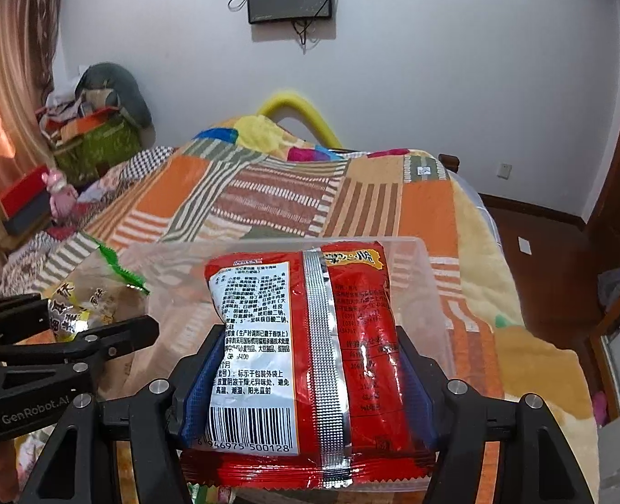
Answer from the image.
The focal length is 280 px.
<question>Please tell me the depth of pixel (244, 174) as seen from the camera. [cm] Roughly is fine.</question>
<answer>53 centimetres</answer>
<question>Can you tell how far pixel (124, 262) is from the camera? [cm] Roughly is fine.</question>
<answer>21 centimetres</answer>
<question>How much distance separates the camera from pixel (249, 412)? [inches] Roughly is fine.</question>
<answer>3 inches</answer>
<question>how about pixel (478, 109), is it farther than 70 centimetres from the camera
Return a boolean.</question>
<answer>True</answer>
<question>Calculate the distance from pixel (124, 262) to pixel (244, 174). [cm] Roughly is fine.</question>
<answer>36 centimetres</answer>
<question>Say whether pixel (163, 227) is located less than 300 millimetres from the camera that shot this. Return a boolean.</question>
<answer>False</answer>
